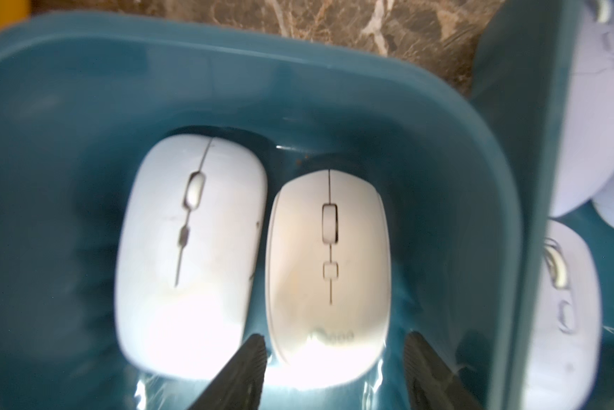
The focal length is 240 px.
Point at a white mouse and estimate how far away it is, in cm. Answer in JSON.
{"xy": [193, 217], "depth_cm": 10.0}
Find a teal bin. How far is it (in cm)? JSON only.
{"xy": [106, 83], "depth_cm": 7.3}
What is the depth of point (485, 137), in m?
0.066
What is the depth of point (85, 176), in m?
0.090
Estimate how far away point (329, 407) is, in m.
0.138
